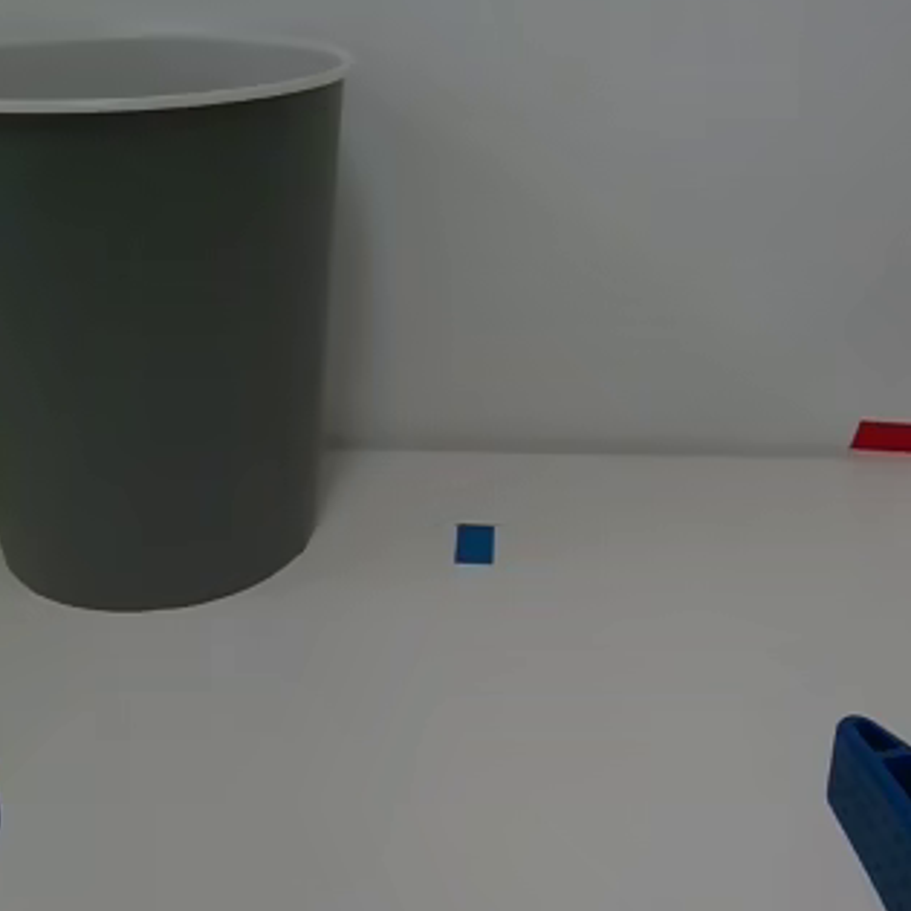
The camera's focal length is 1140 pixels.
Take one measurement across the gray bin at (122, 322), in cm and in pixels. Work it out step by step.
Real size ≈ 28.8 cm
Opposite edges: (98, 39), (98, 608)
Size in the image = 608 - 39 = 569 px
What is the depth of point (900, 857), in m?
0.126
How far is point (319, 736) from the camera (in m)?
0.442
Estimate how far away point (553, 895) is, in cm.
36.5
